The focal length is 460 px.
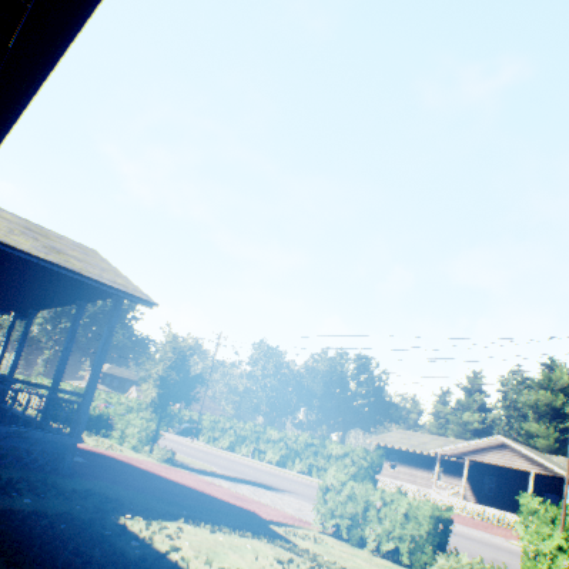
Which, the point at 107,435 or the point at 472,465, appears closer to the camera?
the point at 107,435

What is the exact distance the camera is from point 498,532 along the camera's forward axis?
26917mm

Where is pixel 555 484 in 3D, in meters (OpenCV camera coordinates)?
(22.13, 16.51, 35.72)

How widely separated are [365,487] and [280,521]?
10.1 feet

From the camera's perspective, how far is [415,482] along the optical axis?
143ft

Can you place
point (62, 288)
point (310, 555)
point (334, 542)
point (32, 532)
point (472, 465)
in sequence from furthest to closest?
point (472, 465)
point (334, 542)
point (62, 288)
point (310, 555)
point (32, 532)

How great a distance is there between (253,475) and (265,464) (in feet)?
40.6

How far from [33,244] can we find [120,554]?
7404 millimetres

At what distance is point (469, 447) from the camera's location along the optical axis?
36.8 metres

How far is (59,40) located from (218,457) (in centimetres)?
3536

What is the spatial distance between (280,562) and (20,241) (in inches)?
322

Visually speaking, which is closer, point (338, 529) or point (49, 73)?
point (49, 73)

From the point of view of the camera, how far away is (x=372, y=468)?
32.4 meters

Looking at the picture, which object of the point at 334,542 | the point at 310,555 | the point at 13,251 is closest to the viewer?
the point at 310,555

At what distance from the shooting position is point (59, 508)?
664 centimetres

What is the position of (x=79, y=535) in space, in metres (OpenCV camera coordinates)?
(-2.61, 3.20, 5.34)

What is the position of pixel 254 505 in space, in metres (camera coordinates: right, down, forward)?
(-1.06, 7.81, 15.01)

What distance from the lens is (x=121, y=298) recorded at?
10.8 meters

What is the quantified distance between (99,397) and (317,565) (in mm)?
71296

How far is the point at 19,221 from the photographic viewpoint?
42.4ft

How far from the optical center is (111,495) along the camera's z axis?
840 cm

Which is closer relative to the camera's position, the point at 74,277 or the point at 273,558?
the point at 273,558

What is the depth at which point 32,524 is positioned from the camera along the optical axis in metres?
5.47
